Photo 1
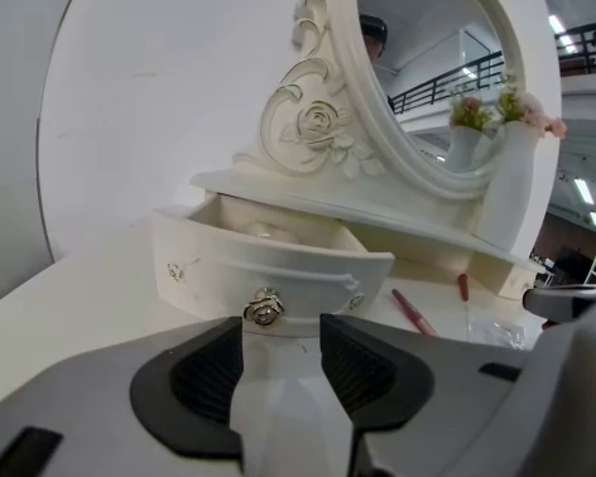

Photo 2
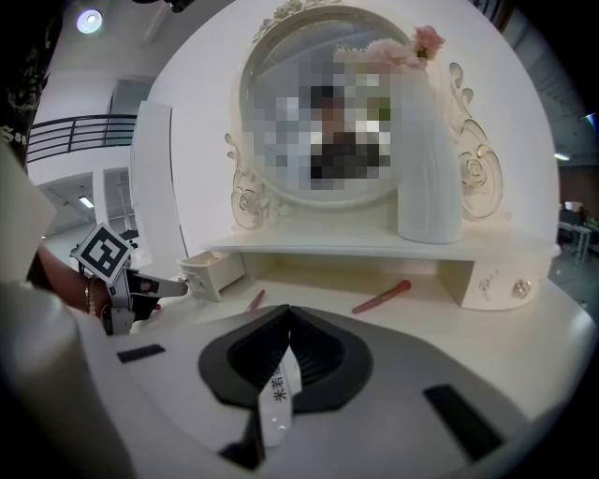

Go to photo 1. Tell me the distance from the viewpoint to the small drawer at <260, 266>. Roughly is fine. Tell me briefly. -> It's about 12 centimeters away.
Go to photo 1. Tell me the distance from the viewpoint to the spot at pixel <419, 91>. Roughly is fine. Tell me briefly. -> The spot at pixel <419, 91> sits about 348 centimeters away.
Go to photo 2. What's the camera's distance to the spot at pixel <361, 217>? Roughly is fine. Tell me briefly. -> Looks like 26 centimeters.
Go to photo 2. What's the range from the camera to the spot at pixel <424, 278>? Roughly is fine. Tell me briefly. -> It's 20 centimeters away.
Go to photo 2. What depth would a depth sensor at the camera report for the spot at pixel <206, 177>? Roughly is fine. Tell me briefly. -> 49 centimeters or so.
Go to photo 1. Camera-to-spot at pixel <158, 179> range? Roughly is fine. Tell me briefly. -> 29 centimeters from the camera.
